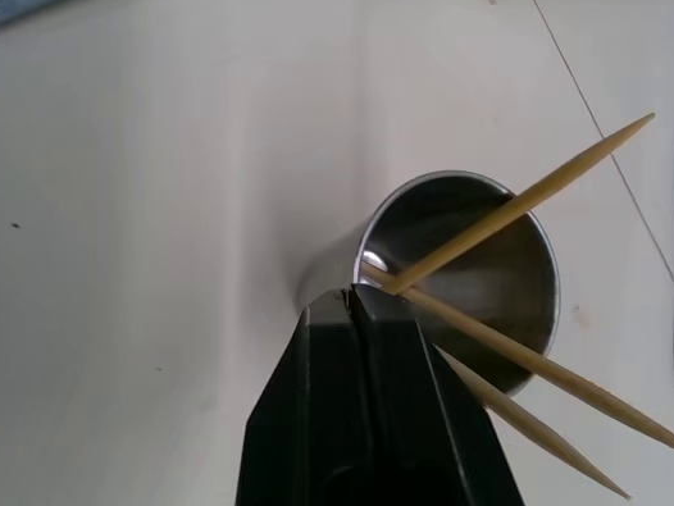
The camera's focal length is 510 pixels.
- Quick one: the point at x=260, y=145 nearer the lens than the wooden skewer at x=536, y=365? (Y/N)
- N
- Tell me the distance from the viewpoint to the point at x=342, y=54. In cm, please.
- approx. 23.6 centimeters
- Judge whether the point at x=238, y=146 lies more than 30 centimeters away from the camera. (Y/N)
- N
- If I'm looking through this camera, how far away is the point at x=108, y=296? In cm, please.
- approx. 19.2 centimeters
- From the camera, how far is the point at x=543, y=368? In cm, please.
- approx. 13.3 centimeters
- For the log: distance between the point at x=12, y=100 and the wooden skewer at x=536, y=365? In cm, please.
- approx. 20.4 centimeters
